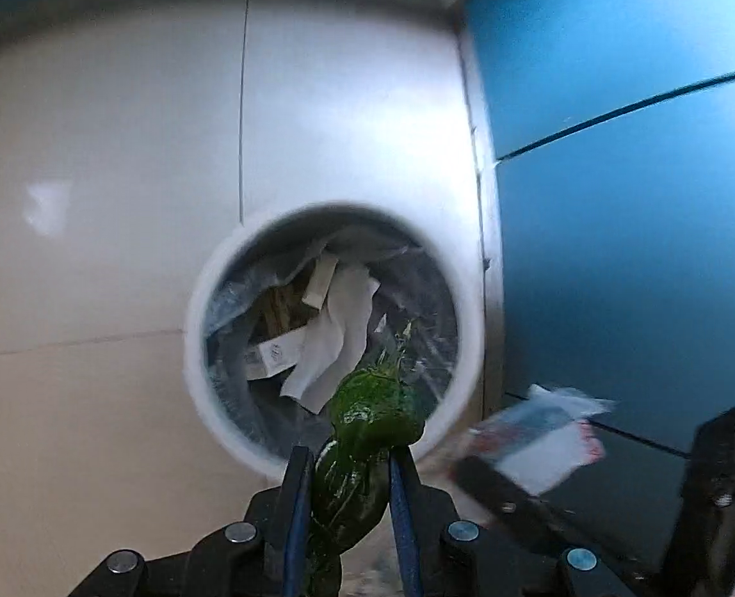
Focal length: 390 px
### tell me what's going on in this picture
a black gripper is holding a shiny, wrinkled dark green item over a round white trash bin that has some white scraps in it. the bin sits on a pale tiled floor next to blue panels. off to the right, another dark gripper-like part is by a crumpled clear and white plastic wrapper with a bit of red on it.

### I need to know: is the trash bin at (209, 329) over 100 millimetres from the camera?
Yes

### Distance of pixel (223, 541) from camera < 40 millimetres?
No

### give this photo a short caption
gripper holding something green over a bin

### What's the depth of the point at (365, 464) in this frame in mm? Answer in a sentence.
Measured from the camera, the point at (365, 464) is 103 millimetres away.

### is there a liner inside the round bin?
yes, a clear plastic one

